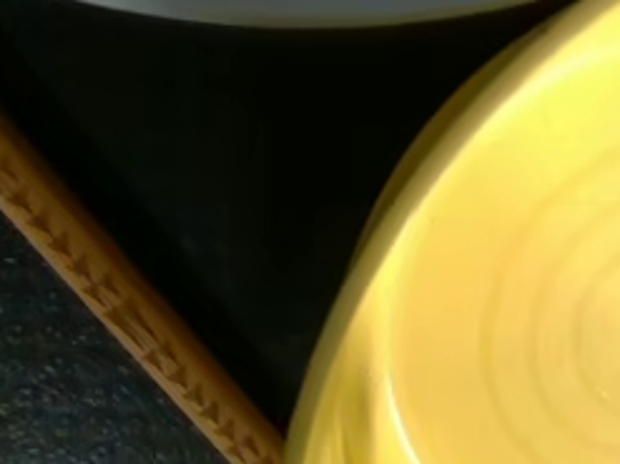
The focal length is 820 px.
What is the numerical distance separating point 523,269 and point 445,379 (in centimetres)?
1.9

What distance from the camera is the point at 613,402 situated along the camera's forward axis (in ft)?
0.388

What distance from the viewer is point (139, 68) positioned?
101 mm

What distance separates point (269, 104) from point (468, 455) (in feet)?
0.192

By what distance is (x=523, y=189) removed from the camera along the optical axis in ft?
0.350

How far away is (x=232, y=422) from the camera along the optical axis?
113mm

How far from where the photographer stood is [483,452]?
119 millimetres

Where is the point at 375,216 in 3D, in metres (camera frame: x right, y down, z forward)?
(0.009, -0.002, 0.108)

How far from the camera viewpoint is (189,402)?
0.112m

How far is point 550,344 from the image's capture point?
114mm

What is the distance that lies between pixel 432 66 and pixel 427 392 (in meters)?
0.045

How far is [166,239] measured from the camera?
0.353 ft

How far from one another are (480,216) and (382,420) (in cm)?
3.2

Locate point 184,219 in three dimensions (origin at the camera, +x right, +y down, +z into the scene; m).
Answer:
(-0.016, -0.002, 0.107)

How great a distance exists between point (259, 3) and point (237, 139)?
0.083ft

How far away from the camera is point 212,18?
8.0 centimetres

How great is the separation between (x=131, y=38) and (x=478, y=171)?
0.046 m

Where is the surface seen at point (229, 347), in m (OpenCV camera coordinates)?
(-0.011, 0.016, 0.113)
